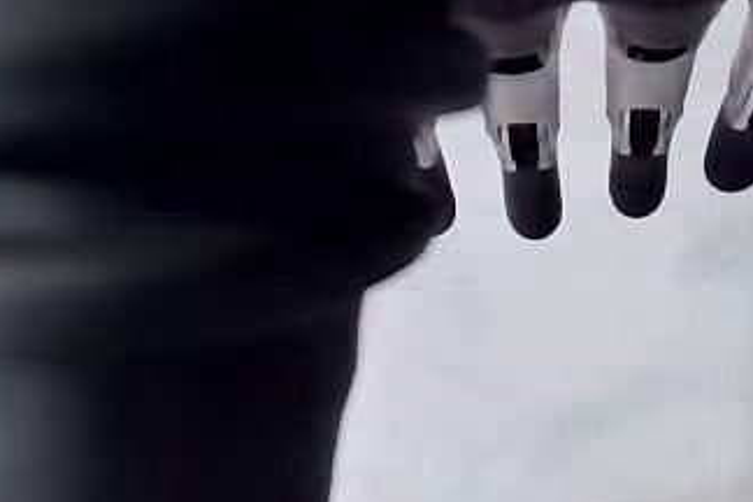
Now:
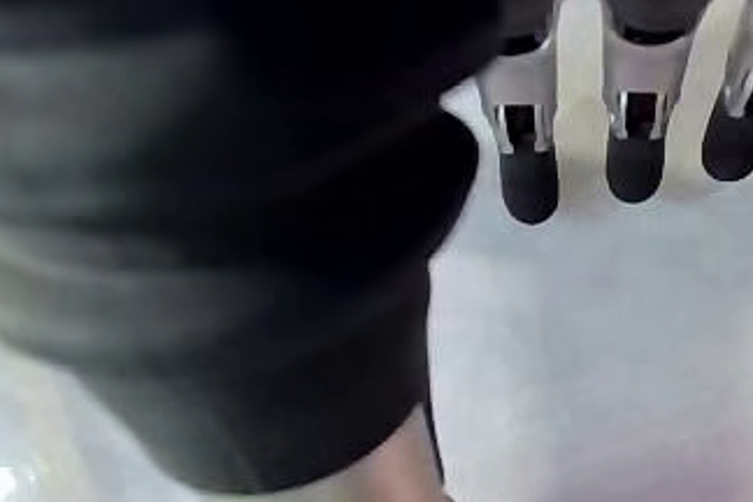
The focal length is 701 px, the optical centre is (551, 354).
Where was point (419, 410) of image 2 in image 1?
on the gripper
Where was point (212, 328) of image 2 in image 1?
on the gripper
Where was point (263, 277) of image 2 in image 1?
on the gripper
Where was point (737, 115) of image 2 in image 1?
on the gripper
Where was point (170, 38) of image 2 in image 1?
on the gripper
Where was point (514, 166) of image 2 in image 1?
on the gripper
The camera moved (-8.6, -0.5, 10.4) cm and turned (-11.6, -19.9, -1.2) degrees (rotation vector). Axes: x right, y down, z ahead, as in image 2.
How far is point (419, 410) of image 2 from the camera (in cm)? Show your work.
Same point in image 1: it moves with the camera, so can't triangulate
Depth ≈ 6.7 cm
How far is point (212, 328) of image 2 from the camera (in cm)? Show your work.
Same point in image 1: it moves with the camera, so can't triangulate
Depth ≈ 5.0 cm
